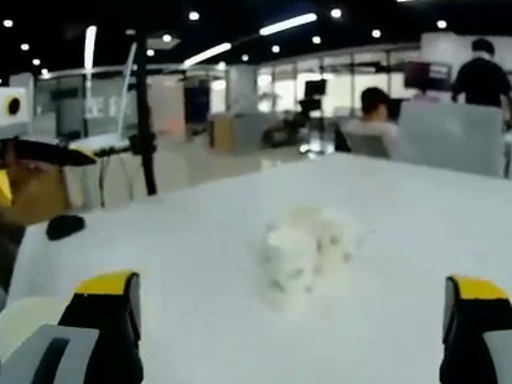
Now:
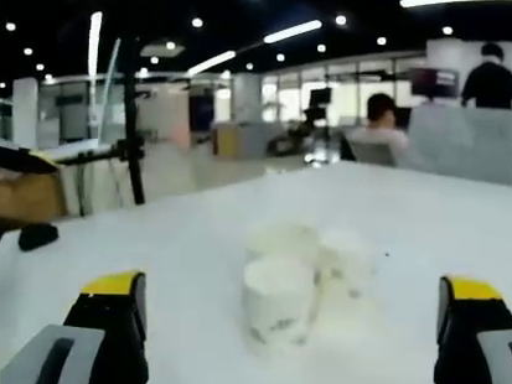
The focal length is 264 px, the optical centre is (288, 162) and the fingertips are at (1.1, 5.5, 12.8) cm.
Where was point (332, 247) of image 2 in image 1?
[332, 238]
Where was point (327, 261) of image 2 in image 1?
[328, 253]
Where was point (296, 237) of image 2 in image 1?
[297, 229]
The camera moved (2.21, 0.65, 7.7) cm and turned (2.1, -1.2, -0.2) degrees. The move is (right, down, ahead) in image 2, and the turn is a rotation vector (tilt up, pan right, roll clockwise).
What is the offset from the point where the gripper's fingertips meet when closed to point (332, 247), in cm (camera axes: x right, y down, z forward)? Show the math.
Same point in image 1: (332, 238)
Lens distortion: too large to triangulate
Depth: about 22.7 cm
Right of the camera: about 4.0 cm
Down from the camera: about 7.6 cm
Offset = (right, down, depth) - fingertips = (4.0, 7.6, 22.7) - (1.1, 5.5, 12.8) = (2.9, 2.1, 9.9) cm
Is that point where the fingertips would close? no
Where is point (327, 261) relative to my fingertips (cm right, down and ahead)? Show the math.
Same point in image 1: (328, 253)
Lens distortion: too large to triangulate
Depth: about 21.5 cm
Right of the camera: about 3.4 cm
Down from the camera: about 8.6 cm
Offset = (right, down, depth) - fingertips = (3.4, 8.6, 21.5) - (1.1, 5.5, 12.8) = (2.3, 3.1, 8.7) cm
Is that point where the fingertips would close? no
